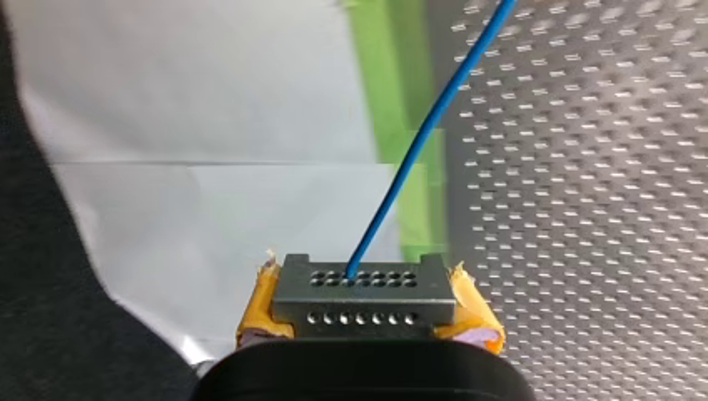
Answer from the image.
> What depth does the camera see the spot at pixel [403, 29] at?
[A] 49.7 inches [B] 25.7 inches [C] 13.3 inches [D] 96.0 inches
C
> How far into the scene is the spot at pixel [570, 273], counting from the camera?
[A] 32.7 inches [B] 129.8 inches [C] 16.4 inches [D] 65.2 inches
C
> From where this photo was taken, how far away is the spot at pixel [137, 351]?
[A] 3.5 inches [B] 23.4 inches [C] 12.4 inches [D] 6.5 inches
B
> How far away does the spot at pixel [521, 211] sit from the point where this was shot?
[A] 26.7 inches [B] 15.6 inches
B
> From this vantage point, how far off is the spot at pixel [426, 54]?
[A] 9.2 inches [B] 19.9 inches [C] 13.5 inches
C
